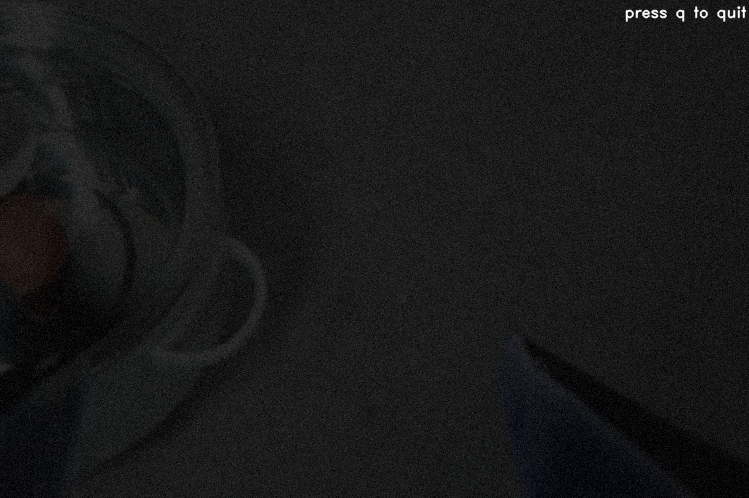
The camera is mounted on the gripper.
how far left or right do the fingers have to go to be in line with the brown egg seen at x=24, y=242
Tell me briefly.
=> About 148 millimeters to the left.
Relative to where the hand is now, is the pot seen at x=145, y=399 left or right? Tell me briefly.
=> Left.
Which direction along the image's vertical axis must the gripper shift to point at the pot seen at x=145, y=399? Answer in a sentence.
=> Go down to aim at the pot seen at x=145, y=399.
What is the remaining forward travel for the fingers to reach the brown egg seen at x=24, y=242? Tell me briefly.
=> 272 millimeters ahead.
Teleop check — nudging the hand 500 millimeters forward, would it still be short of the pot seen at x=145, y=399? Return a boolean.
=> False
